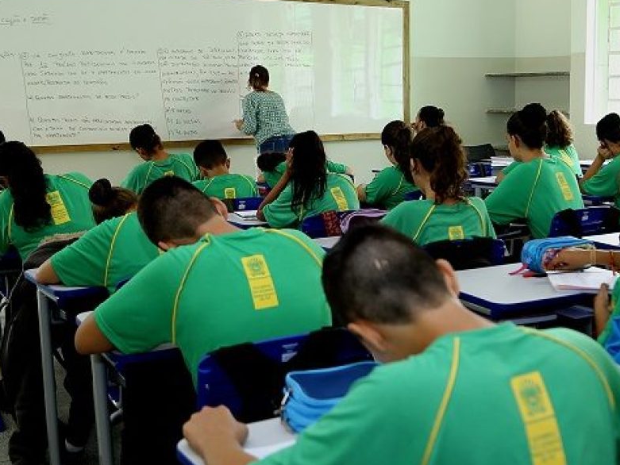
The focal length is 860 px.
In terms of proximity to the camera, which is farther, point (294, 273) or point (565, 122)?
point (565, 122)

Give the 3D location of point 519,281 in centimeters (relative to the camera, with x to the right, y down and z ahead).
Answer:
(73, 17, 293)

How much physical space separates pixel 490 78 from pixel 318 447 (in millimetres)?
9078

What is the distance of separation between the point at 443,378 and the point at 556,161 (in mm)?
3613

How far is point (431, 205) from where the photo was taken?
3436mm

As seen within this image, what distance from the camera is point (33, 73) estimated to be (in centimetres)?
727

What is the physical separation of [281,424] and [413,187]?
3.79 meters

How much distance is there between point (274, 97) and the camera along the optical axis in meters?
7.83

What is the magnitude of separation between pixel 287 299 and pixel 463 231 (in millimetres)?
1495

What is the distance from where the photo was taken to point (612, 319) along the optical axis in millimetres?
2067

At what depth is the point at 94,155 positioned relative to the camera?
763 centimetres

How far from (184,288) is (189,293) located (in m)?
0.02

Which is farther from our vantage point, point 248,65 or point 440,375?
point 248,65

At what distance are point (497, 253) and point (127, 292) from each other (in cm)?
169

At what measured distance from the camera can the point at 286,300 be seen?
2.12 m

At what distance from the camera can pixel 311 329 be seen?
2.15m

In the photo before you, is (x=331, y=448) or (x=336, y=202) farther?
(x=336, y=202)

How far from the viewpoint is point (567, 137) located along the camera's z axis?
6.19m

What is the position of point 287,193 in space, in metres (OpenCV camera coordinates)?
(-0.12, -0.22, 4.72)

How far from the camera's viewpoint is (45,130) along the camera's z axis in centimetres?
739

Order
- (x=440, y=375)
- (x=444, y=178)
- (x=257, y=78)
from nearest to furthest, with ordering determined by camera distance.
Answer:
1. (x=440, y=375)
2. (x=444, y=178)
3. (x=257, y=78)

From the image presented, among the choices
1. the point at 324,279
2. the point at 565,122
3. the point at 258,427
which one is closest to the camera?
the point at 324,279

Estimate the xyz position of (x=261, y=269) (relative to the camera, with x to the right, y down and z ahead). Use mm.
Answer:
(-118, 91, 2117)
